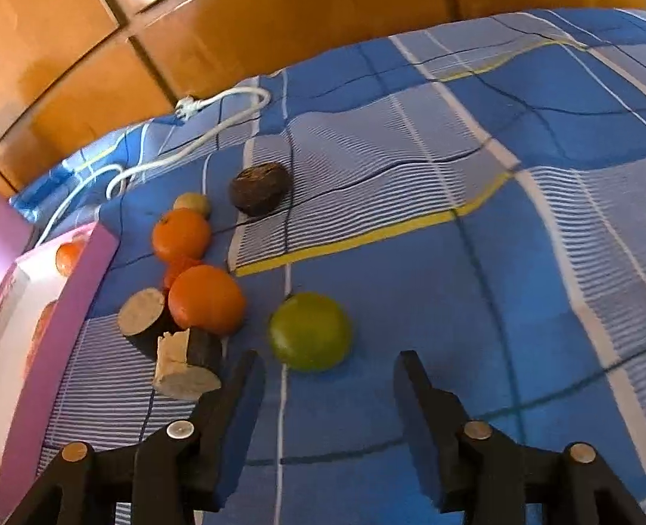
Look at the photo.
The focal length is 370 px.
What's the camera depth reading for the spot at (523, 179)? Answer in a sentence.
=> Relative to the camera, the spot at (523, 179) sits at a depth of 155 millimeters.
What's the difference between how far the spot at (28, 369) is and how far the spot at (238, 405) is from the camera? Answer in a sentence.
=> Behind the spot at (238, 405), at a greater camera distance, sits the spot at (28, 369), by 91 millimeters.
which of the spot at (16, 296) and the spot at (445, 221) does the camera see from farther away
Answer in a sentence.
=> Of the two, the spot at (16, 296) and the spot at (445, 221), the farther is the spot at (16, 296).
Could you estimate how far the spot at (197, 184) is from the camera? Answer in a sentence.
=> Judging by eye, the spot at (197, 184) is 293 millimeters from the camera.
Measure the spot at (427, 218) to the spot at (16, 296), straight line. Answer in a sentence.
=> distance from the spot at (427, 218) to the spot at (16, 296) is roughly 437 millimeters
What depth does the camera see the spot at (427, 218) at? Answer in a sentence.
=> In this image, the depth of the spot at (427, 218) is roughly 186 millimeters.
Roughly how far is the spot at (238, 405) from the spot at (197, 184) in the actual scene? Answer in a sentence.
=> The segment joining the spot at (238, 405) and the spot at (197, 184) has a length of 243 millimeters.
